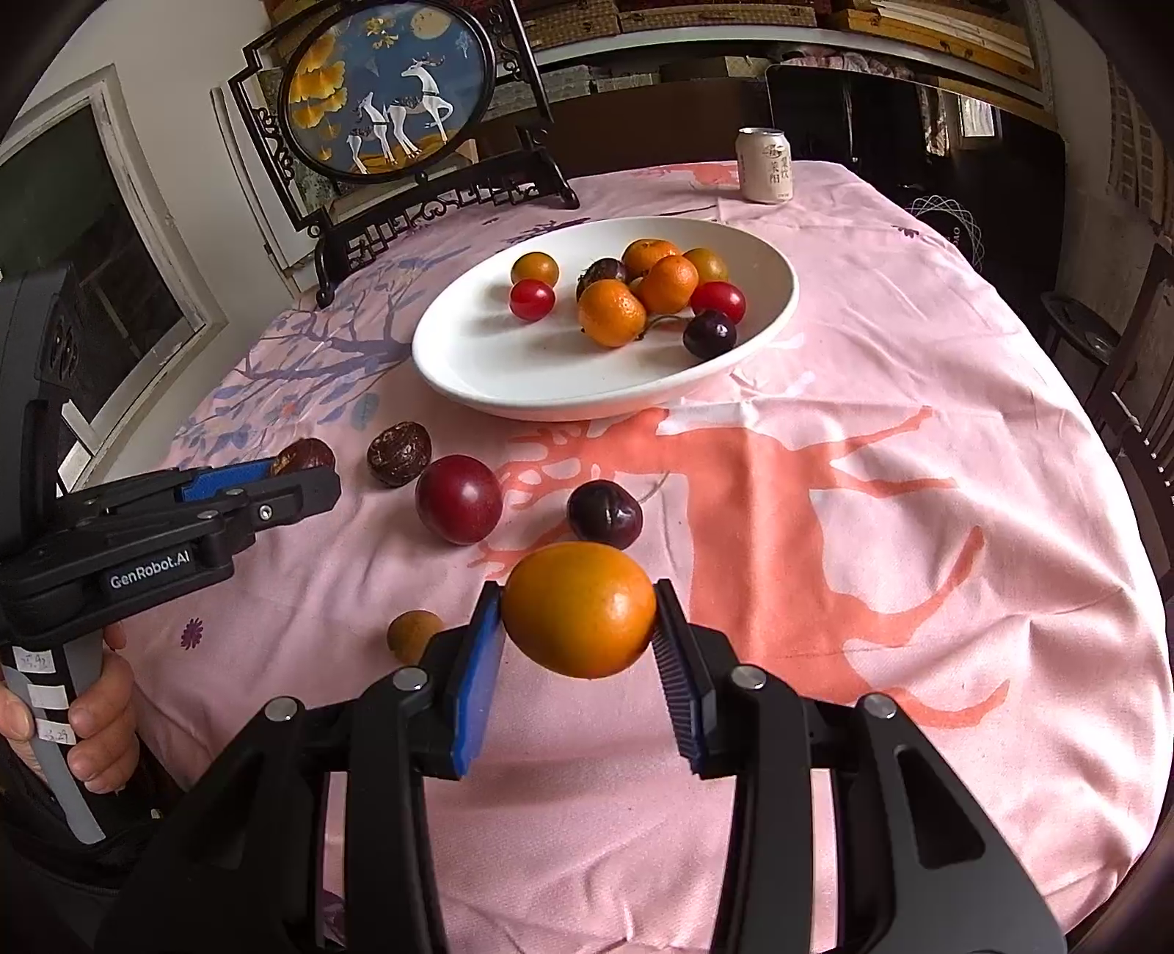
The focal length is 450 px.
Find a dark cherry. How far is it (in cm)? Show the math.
Position in the image: (601, 511)
Edges: (567, 503), (642, 521)
Apparent span = sqrt((642 - 567)^2 + (521 - 503)^2) = 77 px
Physical span ≈ 3.0 cm
Distance = focal length * physical span / apparent span = 450 * 3.0 / 77 = 17.5 cm
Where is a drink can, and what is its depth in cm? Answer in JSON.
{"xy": [764, 150], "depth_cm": 36.9}
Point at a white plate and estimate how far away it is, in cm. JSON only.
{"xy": [503, 365], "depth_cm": 28.2}
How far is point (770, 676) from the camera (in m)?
0.07
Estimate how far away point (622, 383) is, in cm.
24.2
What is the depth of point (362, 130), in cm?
42.7
